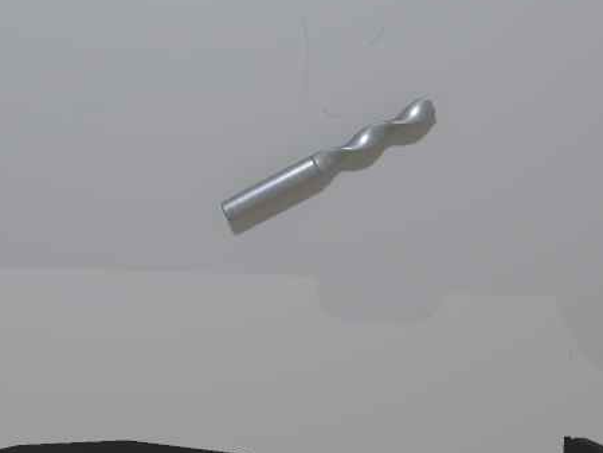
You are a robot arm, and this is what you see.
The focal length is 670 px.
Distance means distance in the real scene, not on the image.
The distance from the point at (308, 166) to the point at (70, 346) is 10.1 cm.
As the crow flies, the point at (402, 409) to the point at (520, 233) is 7.0 cm.
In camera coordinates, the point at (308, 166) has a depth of 21.2 cm.
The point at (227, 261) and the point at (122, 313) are 4.0 cm apart.
